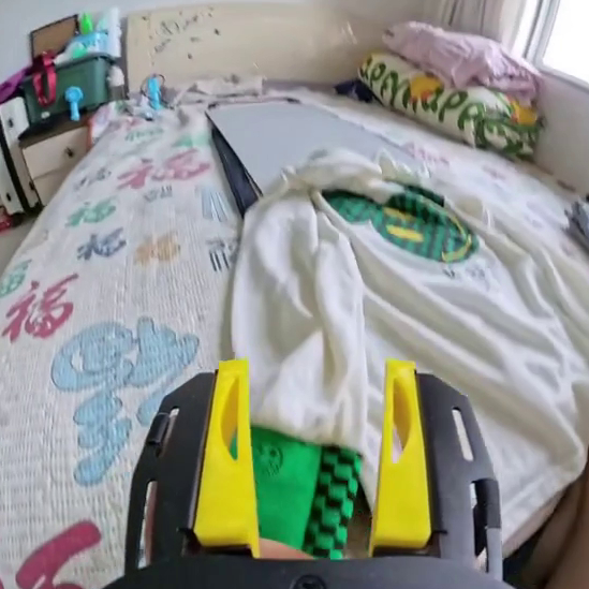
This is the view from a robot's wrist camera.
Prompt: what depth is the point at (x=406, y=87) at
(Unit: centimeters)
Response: 220.7

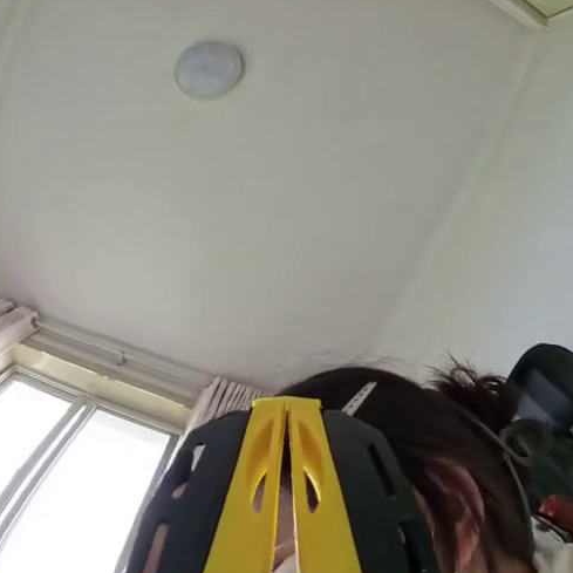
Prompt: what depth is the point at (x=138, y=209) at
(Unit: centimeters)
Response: 338.0

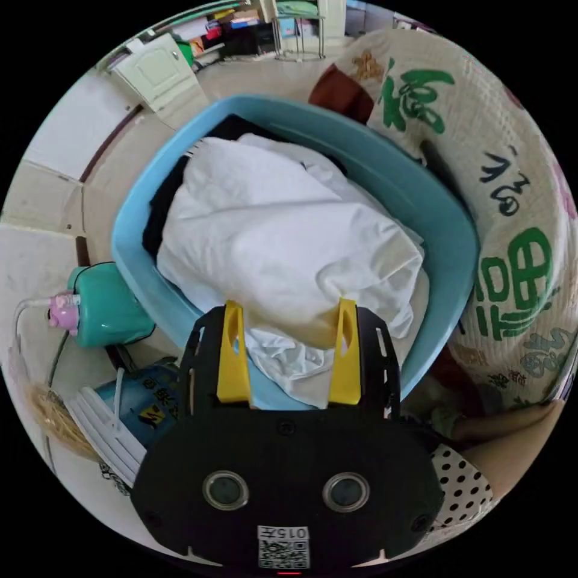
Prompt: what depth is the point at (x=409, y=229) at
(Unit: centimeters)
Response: 36.9

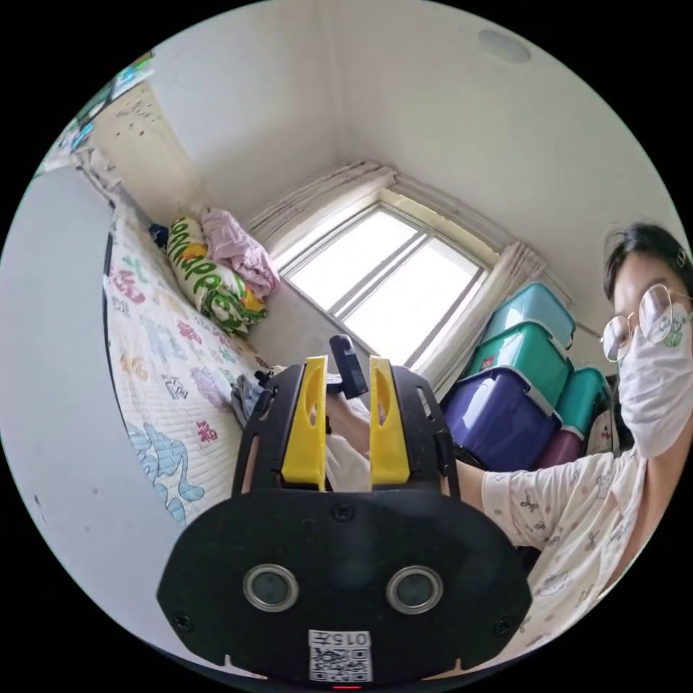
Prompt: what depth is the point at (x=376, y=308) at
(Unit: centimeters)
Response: 274.8

